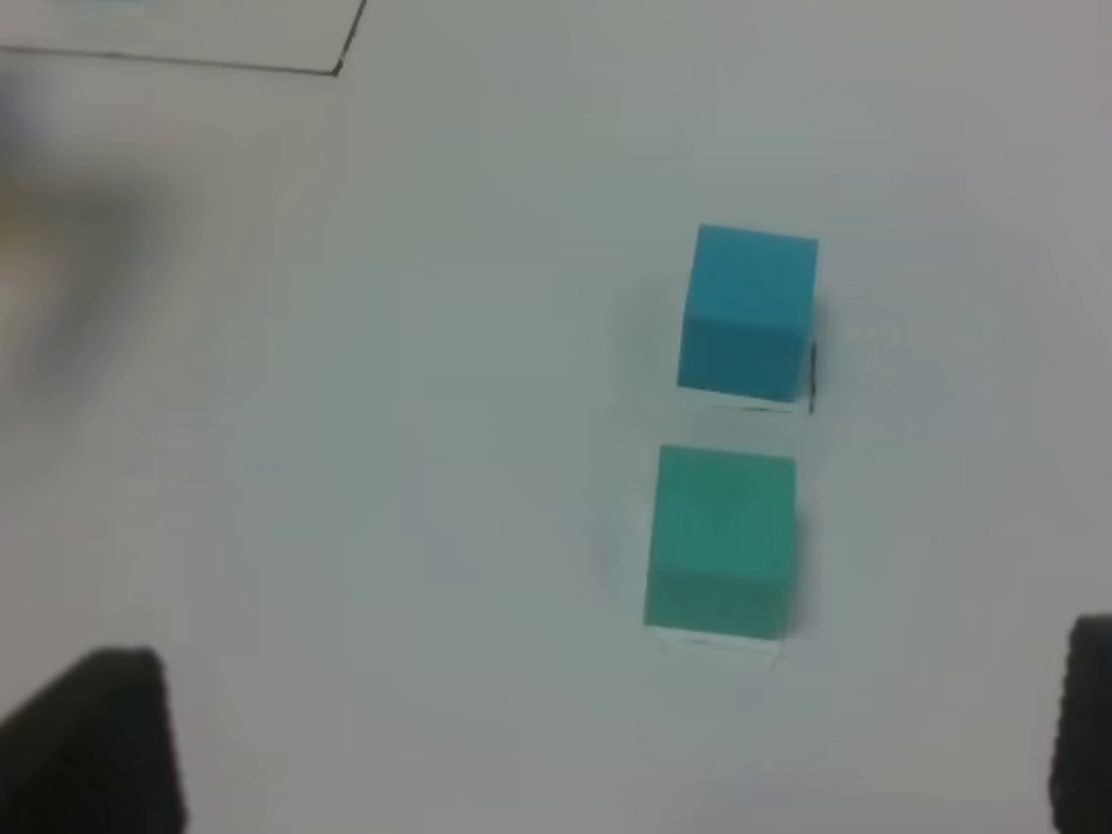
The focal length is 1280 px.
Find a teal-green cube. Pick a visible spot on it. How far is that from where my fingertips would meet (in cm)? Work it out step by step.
Where the fingertips would meet: at (589, 689), depth ~ 12.0 cm
Teal-green cube: at (719, 540), depth ~ 36.0 cm
Forward = object depth - fingertip depth = 36.0 - 12.0 = 24.0 cm
Right of the fingertips ~ 4.1 cm
Down from the fingertips ~ 1.8 cm
Total distance = sqrt(forward**2 + right**2 + down**2) = sqrt(24.0**2 + 4.1**2 + 1.8**2) = 24.4 cm
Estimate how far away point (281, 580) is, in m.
0.39
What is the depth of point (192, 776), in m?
0.35
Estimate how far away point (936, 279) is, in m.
0.47
